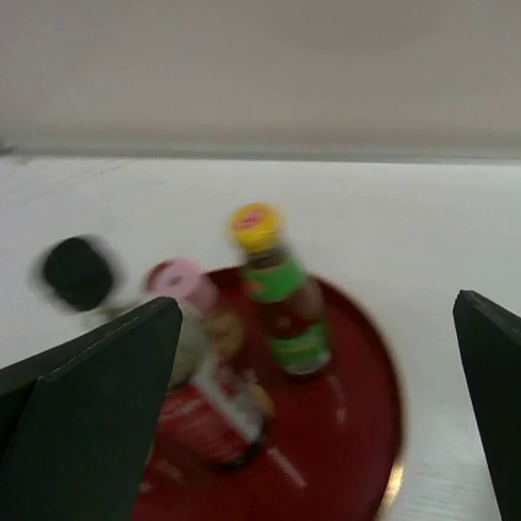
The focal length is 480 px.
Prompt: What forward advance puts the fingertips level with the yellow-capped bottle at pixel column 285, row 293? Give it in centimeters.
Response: 10.6 cm more.

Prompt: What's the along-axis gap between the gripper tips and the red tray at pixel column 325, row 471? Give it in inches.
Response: 0.9 in from the fingertips.

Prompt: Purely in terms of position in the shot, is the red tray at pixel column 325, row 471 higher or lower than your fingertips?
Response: The red tray at pixel column 325, row 471 is lower in the shot.

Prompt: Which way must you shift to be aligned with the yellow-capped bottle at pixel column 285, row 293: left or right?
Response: Left, that's it.

